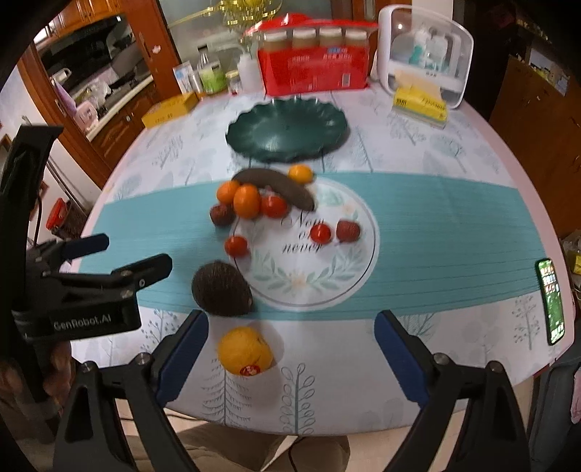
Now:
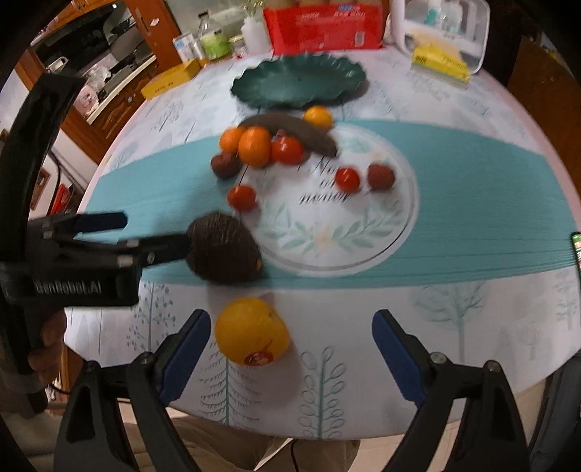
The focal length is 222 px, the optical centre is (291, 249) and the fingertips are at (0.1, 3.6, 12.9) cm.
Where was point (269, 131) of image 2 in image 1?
[258, 187]
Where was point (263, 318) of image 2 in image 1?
[253, 340]
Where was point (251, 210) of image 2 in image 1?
[243, 256]
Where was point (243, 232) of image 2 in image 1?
[238, 277]
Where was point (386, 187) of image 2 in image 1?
[352, 239]
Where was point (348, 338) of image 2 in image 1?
[316, 357]
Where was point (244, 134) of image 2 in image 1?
[238, 190]
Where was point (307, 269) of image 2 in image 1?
[286, 306]
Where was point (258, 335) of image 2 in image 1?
[249, 353]
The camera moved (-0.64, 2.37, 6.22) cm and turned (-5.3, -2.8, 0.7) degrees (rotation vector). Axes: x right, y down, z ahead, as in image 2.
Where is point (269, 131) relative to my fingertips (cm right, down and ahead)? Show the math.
Match in image 1: (258, 187)
Lens distortion: too large to triangulate
Depth ≈ 24.8 cm
Right of the camera ≈ -2.7 cm
Down from the camera ≈ -14.8 cm
From the fingertips = (right, down, depth) − fingertips = (-2.7, -14.8, 24.8) − (0.1, 3.6, 12.9) = (-2.8, -18.4, 11.9) cm
Between the fingers? no
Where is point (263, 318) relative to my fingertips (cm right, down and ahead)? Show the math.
Match in image 1: (253, 340)
Lens distortion: small
Corrected for the turn = (253, 340) rotated by (5.3, 2.8, -0.7) degrees = (266, 317)
Disparity in x = 266 − 263 = 3 px, too small to triangulate
Depth ≈ 14.7 cm
Right of the camera = (x − centre x) × depth / focal length = (263 − 291) × 14.7 / 222 = -1.9 cm
Down from the camera = (y − centre y) × depth / focal length = (318 − 249) × 14.7 / 222 = 4.6 cm
From the fingertips = (right, down, depth) − fingertips = (-1.9, 4.6, 14.7) − (0.1, 3.6, 12.9) = (-2.0, 1.0, 1.8) cm
Between the fingers? maybe
